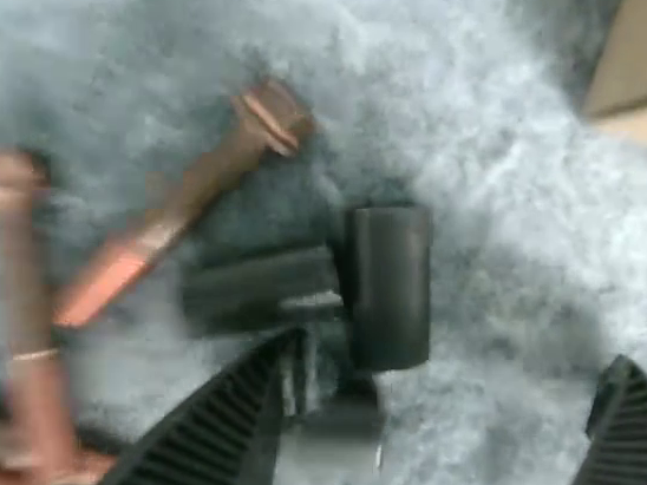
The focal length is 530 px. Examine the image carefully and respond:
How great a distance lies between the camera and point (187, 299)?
0.365ft

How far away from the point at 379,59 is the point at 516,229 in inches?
1.82

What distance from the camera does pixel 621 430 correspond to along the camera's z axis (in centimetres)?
8.9

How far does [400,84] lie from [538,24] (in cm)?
3.0

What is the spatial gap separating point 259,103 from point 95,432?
8.8cm

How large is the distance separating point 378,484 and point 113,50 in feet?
0.372

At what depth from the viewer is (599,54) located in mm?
107

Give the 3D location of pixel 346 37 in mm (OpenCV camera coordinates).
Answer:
(5, -43, 111)

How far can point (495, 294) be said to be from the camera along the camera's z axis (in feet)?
0.379

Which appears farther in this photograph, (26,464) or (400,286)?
(26,464)

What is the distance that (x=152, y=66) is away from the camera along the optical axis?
11.5 centimetres

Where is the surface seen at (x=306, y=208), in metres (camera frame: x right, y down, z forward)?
(-0.004, -0.007, 0.117)

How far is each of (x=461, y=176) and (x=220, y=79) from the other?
0.181 feet

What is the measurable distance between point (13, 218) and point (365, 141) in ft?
0.252

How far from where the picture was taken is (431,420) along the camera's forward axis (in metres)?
0.121

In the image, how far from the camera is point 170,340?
0.125m

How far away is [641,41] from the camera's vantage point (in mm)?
89

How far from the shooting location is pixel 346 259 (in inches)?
4.41

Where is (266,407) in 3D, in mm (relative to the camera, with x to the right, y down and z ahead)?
(-11, 32, 103)
